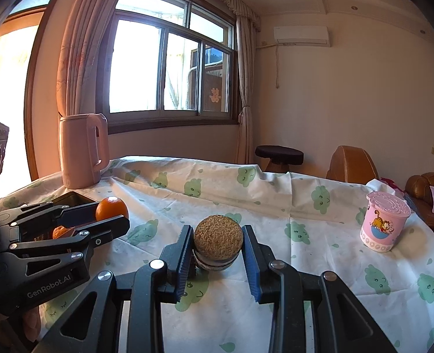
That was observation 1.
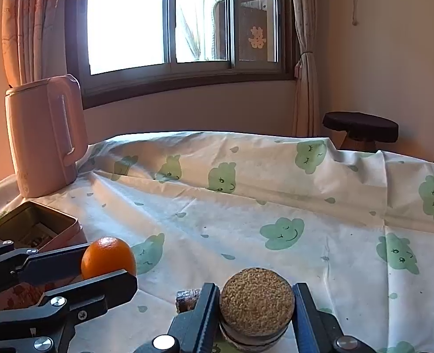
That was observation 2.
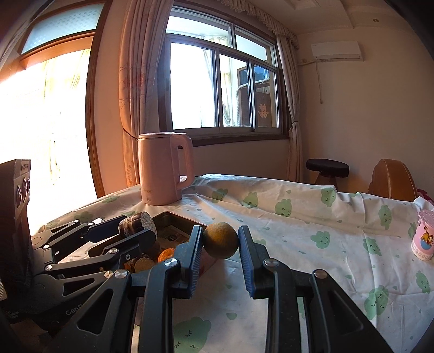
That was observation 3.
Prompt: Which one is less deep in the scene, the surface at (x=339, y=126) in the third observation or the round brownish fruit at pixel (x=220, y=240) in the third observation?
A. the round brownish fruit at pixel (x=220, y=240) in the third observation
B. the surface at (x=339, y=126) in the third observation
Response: A

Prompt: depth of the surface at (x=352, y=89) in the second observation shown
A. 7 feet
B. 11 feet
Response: A

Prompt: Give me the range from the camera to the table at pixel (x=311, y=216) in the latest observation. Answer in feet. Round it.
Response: 1 foot.

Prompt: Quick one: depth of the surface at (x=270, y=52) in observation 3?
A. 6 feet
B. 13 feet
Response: A

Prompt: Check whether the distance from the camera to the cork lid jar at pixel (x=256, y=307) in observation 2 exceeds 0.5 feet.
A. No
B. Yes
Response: A

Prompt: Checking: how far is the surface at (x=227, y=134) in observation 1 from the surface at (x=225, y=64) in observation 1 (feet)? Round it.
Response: 3 feet.

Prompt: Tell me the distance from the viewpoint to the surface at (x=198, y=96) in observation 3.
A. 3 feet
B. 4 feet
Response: B

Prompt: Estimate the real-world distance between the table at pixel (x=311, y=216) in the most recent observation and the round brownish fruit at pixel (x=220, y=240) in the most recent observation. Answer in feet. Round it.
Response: 1 foot.

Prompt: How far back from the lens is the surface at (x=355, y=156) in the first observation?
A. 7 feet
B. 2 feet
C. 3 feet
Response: C

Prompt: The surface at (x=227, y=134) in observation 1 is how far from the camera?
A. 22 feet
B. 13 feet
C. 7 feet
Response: C

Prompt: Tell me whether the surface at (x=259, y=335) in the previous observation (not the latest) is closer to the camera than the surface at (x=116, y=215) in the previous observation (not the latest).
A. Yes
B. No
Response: A

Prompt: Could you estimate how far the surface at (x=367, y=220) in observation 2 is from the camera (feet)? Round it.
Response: 1 foot.

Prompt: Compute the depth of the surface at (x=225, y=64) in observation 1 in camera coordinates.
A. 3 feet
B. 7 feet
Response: B

